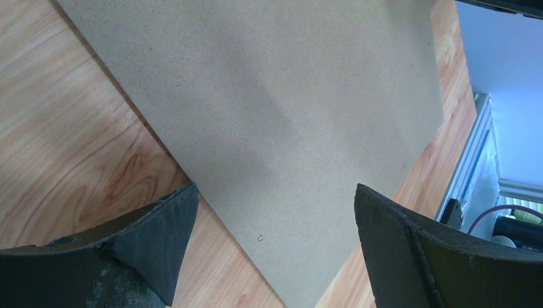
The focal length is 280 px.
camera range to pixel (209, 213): 161 mm.
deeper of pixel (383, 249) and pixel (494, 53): Pixel (494, 53).
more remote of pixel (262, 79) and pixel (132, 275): Pixel (262, 79).
